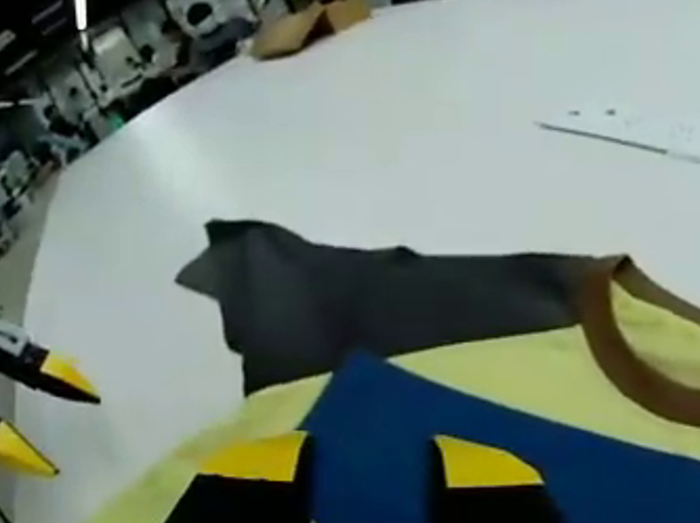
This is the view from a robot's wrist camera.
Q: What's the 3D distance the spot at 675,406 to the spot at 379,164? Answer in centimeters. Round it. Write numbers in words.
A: thirty-four centimetres
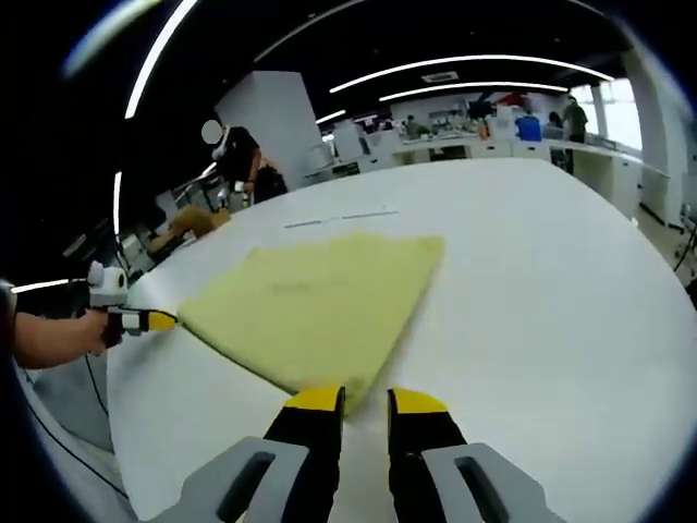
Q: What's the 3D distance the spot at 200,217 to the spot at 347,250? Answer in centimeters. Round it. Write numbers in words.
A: one hundred thirty-three centimetres
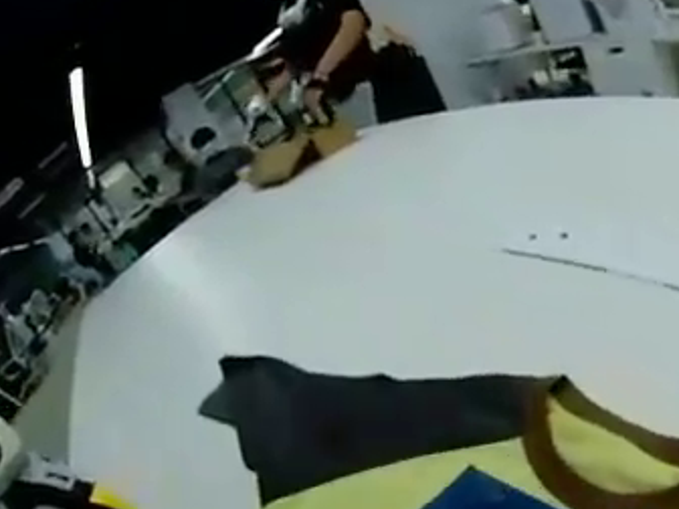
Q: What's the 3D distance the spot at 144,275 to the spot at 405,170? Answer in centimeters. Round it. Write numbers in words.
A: ninety centimetres
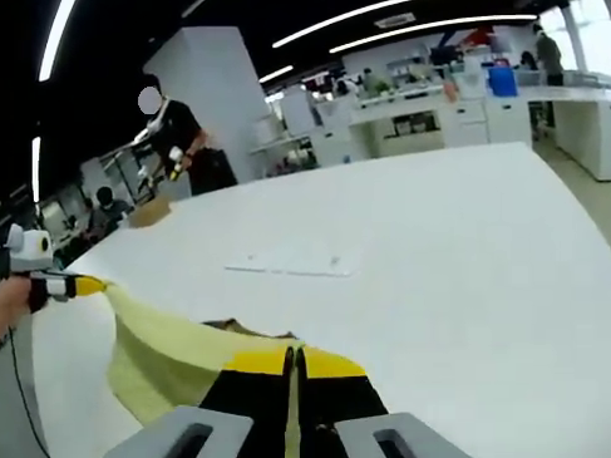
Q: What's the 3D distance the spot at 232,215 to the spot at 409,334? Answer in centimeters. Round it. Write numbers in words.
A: seventy-three centimetres
